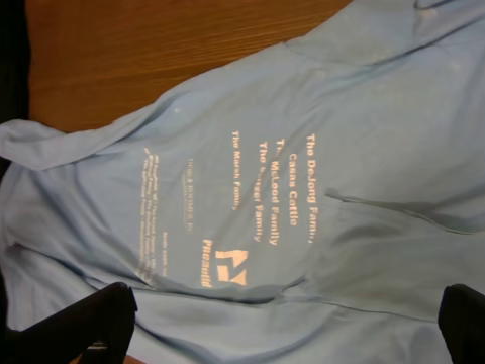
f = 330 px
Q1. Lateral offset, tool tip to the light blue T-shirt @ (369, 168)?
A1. It's 7.8 cm to the right.

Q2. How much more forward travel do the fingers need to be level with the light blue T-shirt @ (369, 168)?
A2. About 22.4 cm along the axis.

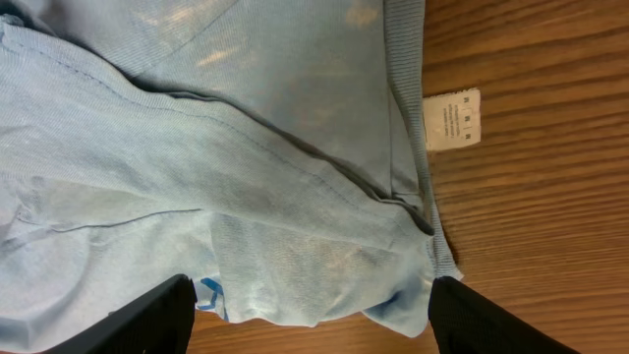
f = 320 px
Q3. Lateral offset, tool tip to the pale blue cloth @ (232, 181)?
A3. It's 4.1 cm to the left.

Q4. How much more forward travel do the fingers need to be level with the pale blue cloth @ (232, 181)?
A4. About 7.7 cm along the axis.

